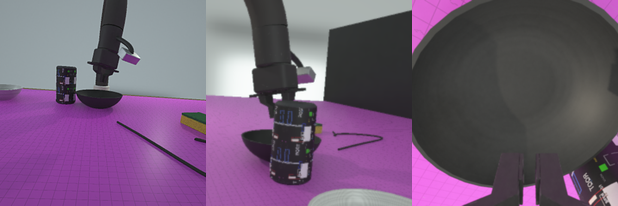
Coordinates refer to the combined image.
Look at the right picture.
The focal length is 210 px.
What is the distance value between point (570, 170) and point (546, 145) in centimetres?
3.1

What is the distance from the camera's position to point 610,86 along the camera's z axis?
15.5cm

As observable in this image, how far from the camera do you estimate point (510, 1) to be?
10.9cm

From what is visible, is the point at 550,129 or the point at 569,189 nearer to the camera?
the point at 550,129

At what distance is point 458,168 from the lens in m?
0.166

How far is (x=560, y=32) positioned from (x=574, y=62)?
0.096 feet

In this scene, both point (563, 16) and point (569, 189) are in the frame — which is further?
point (569, 189)

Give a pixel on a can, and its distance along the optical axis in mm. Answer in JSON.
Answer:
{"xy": [616, 179], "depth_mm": 159}

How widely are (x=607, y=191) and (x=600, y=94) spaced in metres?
0.076

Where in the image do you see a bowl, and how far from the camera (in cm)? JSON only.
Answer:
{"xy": [517, 86], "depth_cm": 17.2}

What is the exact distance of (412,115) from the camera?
0.432ft

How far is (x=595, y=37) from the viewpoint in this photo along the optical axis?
0.438 ft

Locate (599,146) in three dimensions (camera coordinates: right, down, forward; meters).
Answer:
(0.071, 0.037, 0.171)

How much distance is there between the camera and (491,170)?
0.182 m

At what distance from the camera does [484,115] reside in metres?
0.183

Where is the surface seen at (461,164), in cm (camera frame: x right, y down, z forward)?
(-4.3, 5.0, 17.0)

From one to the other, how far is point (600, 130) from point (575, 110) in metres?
0.027

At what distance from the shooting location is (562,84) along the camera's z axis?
17.7 centimetres

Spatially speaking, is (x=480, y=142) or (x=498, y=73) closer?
(x=498, y=73)
